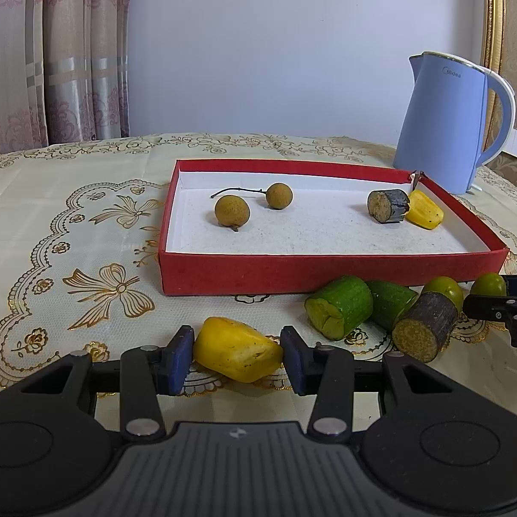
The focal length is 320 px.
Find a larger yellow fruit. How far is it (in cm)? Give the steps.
Pixel: (226, 347)
Endpoints: (198, 334), (277, 368)
Apparent span = sqrt((277 - 198)**2 + (368 - 334)**2) = 86 px
Real span ~ 4.0 cm
Depth = focal length * real span / apparent span = 320 * 4.0 / 86 = 14.9 cm
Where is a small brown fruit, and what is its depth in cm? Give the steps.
Pixel: (231, 210)
Endpoints: (215, 204), (248, 218)
Apparent span = sqrt((248 - 215)**2 + (218 - 204)**2) = 36 px
Real span ~ 3.1 cm
Depth = focal length * real span / apparent span = 320 * 3.1 / 36 = 27.6 cm
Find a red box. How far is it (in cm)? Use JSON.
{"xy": [186, 271], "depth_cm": 19.9}
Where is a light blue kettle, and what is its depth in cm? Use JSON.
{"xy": [442, 133], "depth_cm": 41.1}
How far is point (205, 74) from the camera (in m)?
1.05
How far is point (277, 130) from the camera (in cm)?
111.2
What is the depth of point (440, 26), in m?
0.68
